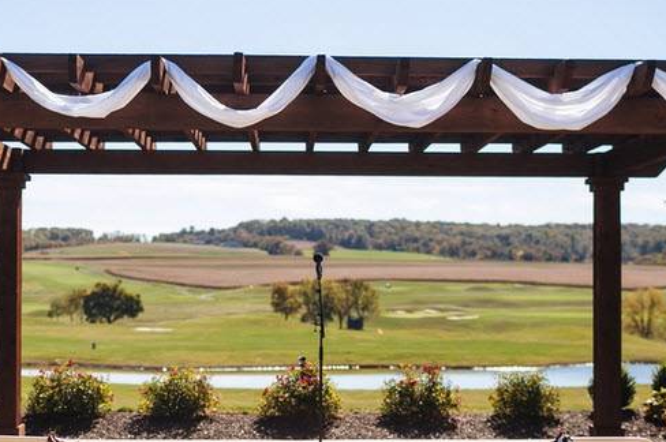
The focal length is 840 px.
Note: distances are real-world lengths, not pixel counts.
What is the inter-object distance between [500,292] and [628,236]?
6703mm

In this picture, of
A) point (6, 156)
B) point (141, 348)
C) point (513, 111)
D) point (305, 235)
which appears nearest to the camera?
point (513, 111)

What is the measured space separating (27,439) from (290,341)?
19371mm

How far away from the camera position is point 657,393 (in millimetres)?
11492

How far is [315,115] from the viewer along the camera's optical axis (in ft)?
21.8

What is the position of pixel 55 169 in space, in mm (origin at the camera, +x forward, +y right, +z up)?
(9452, -3127, 574)

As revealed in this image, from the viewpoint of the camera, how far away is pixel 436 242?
38.2m

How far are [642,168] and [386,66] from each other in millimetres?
3606

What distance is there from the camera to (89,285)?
76.0 ft

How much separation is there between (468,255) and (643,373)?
1386cm

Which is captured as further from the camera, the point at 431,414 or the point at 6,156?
the point at 431,414

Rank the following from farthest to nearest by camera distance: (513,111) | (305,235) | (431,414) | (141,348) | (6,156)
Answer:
(305,235) > (141,348) > (431,414) > (6,156) > (513,111)

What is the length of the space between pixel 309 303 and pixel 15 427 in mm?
12716

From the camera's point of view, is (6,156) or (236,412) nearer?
(6,156)

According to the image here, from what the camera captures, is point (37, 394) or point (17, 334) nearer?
point (17, 334)

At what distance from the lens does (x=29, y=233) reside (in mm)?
37075

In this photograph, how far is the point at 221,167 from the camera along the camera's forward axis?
9181 mm

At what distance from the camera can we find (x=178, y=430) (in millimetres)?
10462

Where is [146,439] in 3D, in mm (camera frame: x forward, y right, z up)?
(9987, -2240, -2634)

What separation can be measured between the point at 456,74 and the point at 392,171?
309 centimetres

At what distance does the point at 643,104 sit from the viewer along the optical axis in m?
6.82

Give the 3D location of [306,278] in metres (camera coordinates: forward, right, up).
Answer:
(22.29, -0.71, -1.54)

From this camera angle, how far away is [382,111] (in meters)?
6.26
